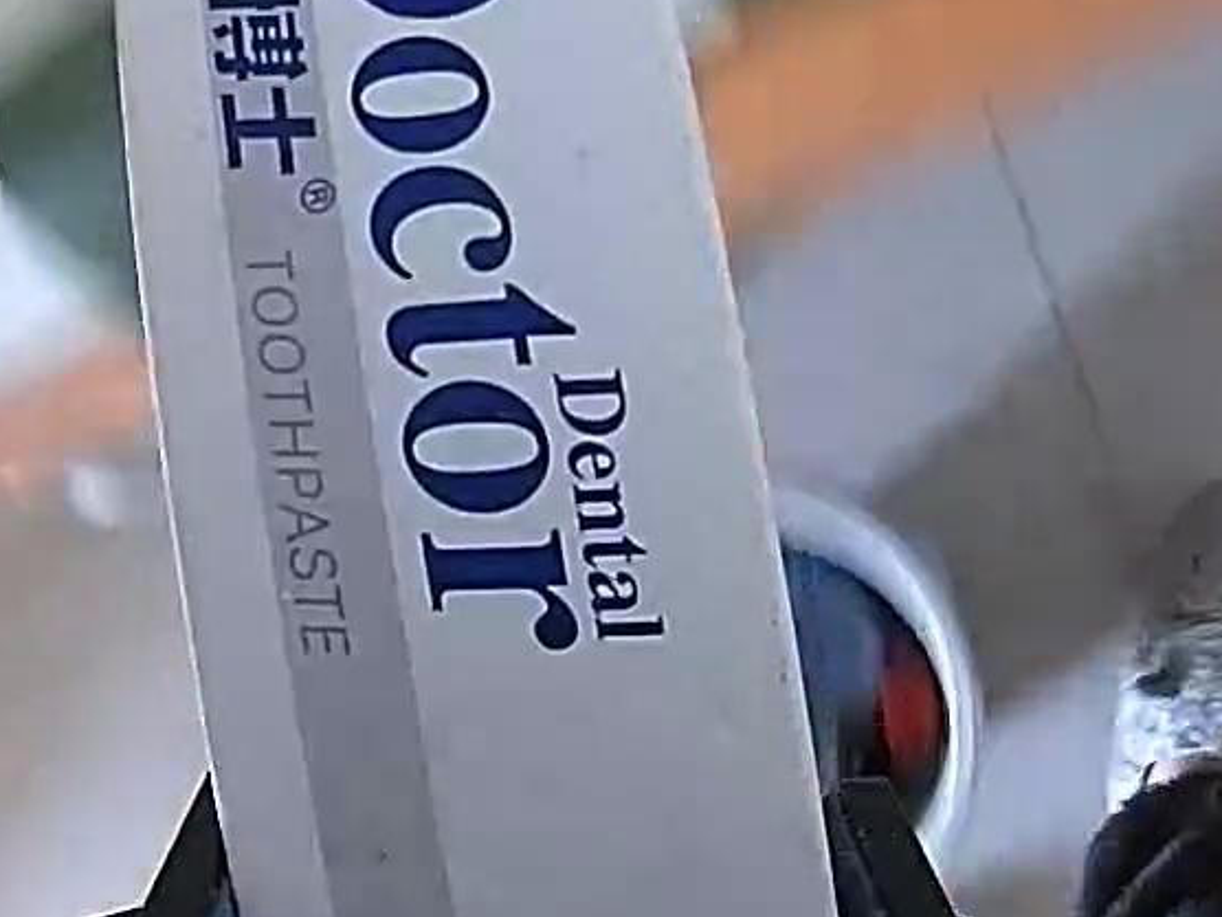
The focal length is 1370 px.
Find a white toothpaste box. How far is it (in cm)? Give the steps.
Pixel: (471, 377)
Edge pixels: (209, 753), (794, 653)
Span in the image = √((794 − 209)² + (753 − 653)²) = 593 px
Physical span ≈ 4.5 cm
Distance from the camera = focal length × physical span / span in the image = 1370 × 4.5 / 593 = 10.4 cm
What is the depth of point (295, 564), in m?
0.101
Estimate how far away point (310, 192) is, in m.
0.102
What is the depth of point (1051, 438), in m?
0.793
